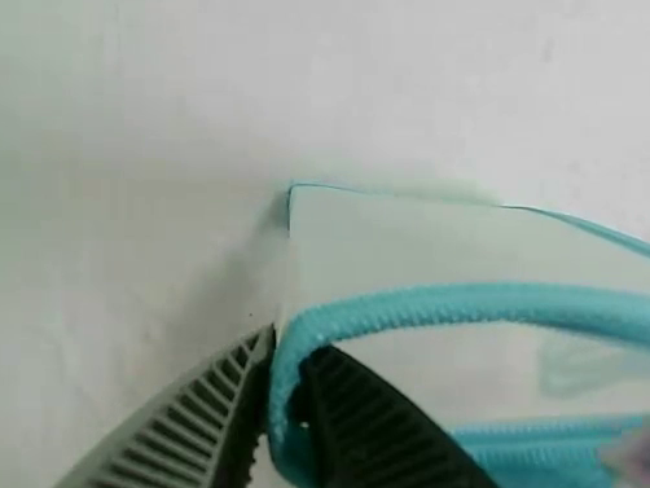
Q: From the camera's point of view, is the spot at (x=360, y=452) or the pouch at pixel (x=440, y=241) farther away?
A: pouch at pixel (x=440, y=241)
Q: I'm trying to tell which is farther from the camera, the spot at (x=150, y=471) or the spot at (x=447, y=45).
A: spot at (x=447, y=45)
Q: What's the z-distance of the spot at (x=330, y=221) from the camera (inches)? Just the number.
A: 9.5
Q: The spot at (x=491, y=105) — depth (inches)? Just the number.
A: 11.1
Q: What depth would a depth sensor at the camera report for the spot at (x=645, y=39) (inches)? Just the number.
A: 11.3
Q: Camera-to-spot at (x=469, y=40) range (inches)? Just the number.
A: 10.9
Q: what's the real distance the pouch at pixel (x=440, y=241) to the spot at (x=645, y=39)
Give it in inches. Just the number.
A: 6.0
